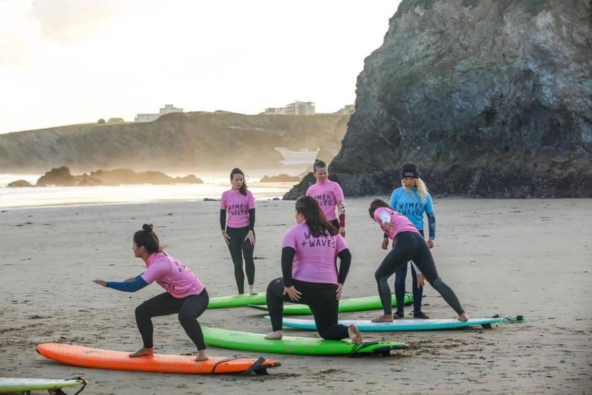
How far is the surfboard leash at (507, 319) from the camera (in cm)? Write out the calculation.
Edges: (495, 321), (525, 320)
Real size ≈ 28.0 cm
Size in pixels = sqrt((525 - 495)^2 + (321 - 320)^2) = 30 px
Focal length ≈ 1500 px
Depth = focal length * real size / size in pixels = 1500 * 28.0 / 30 = 1400.0 cm
